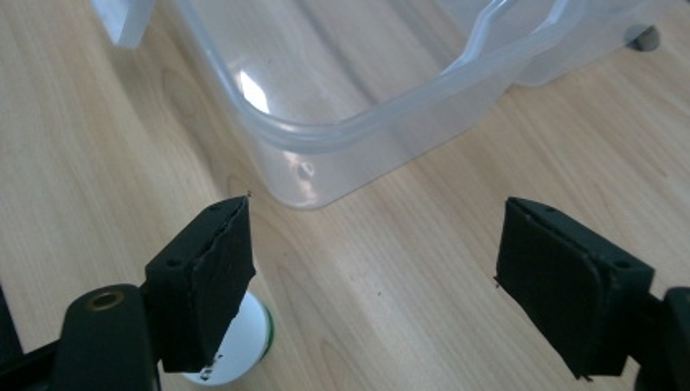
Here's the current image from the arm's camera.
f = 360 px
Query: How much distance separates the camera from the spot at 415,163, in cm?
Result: roughly 24.8 cm
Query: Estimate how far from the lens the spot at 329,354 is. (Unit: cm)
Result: roughly 19.7 cm
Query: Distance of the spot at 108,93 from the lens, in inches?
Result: roughly 9.4 in
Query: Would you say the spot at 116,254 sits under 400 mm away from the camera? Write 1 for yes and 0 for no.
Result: 1
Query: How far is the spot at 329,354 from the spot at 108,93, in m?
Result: roughly 0.224 m
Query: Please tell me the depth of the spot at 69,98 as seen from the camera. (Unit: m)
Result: roughly 0.235 m
